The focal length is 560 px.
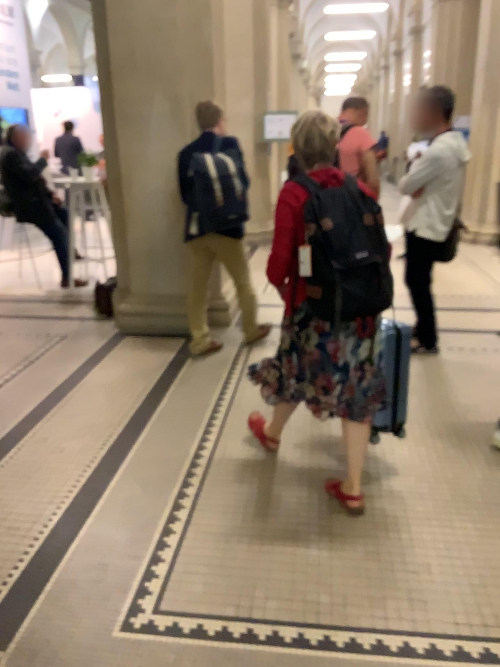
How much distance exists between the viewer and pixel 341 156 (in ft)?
11.2

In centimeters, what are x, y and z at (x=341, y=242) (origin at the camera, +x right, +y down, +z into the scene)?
(32, -32, 199)

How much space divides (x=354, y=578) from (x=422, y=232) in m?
2.40

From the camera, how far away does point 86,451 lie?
2812 mm

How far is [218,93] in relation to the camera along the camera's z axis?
444 cm

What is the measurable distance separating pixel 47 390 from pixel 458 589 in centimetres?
257

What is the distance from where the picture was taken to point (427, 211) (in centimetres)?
366

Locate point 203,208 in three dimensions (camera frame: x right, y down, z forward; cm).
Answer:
(-31, -79, 363)

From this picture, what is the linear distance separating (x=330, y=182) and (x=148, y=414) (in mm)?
1735

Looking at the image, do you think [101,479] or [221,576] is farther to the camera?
[101,479]

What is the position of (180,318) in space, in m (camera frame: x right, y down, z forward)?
(-0.57, -0.11, 4.47)

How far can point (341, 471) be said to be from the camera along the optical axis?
8.52 ft

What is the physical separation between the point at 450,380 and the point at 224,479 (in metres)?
1.75

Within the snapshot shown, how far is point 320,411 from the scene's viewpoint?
2.29 meters

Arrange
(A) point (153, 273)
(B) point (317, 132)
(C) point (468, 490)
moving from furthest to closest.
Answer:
(A) point (153, 273)
(C) point (468, 490)
(B) point (317, 132)

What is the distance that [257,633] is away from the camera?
176 cm

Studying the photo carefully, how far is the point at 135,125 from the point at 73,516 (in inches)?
115

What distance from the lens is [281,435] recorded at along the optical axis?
2.88 m

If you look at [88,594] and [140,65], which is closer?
[88,594]

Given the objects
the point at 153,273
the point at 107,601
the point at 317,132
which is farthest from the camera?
the point at 153,273

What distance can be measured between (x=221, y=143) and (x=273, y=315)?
1441 mm

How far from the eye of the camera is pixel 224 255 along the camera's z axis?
12.6ft

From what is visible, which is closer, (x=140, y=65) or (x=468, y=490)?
(x=468, y=490)
